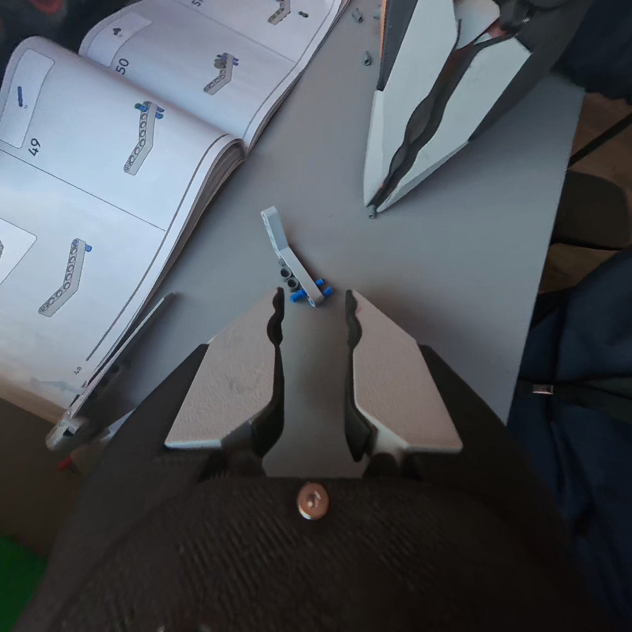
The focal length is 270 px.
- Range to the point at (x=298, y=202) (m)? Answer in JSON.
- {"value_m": 0.187}
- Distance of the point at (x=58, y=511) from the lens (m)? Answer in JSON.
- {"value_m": 0.132}
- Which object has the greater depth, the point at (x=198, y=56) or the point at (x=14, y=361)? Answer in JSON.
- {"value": "point at (x=198, y=56)"}
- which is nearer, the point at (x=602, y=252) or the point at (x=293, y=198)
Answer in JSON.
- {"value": "point at (x=293, y=198)"}
